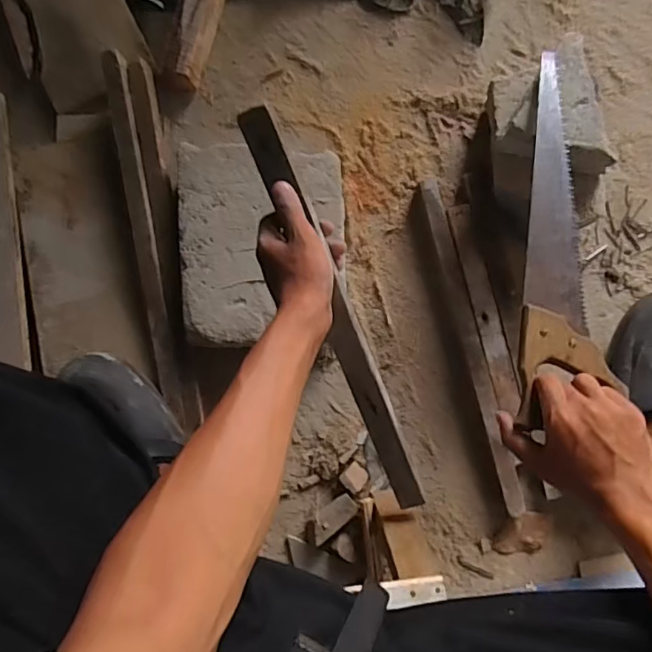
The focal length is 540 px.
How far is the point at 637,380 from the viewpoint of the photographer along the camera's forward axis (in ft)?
2.009

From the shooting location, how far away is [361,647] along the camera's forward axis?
36.3cm

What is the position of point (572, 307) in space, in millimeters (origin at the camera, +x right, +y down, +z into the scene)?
(234, -17, 497)

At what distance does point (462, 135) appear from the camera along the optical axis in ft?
2.393

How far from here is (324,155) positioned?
0.673 m

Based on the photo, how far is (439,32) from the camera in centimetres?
73.9

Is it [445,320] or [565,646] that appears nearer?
[565,646]

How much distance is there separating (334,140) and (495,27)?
27.4cm

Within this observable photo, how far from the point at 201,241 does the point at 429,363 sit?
329 millimetres

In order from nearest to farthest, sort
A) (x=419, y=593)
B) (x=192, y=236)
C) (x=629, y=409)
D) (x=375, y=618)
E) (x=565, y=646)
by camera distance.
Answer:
(x=565, y=646)
(x=375, y=618)
(x=629, y=409)
(x=419, y=593)
(x=192, y=236)

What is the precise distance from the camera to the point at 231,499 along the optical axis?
1.108 ft

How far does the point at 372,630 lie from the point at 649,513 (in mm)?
221

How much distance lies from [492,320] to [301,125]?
14.54 inches

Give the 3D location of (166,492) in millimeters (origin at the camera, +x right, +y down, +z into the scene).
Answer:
(-96, 102, 331)

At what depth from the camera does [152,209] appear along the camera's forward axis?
0.697 meters

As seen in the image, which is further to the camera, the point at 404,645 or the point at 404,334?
the point at 404,334

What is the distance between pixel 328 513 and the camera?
675mm

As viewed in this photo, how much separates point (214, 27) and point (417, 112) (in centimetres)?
29.8

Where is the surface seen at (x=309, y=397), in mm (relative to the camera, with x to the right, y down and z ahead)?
(-20, 95, 716)

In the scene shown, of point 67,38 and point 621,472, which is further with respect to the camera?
point 67,38

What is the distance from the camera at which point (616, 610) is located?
371 mm

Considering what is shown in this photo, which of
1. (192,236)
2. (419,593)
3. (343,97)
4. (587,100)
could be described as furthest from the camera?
(343,97)

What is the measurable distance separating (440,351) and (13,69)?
0.689 metres
